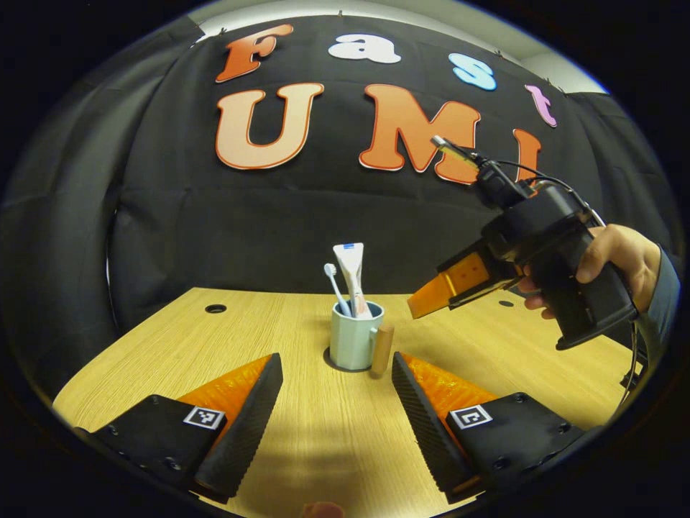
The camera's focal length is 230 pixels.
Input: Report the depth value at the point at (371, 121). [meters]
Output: 0.537 meters.
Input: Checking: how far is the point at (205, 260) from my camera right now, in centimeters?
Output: 62.1 centimeters.
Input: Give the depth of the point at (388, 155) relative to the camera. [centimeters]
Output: 56.8 centimeters.
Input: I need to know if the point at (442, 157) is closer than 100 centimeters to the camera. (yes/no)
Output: Yes.
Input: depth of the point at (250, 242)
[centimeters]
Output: 62.1 centimeters.
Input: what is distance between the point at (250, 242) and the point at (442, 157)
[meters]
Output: 0.634 meters.
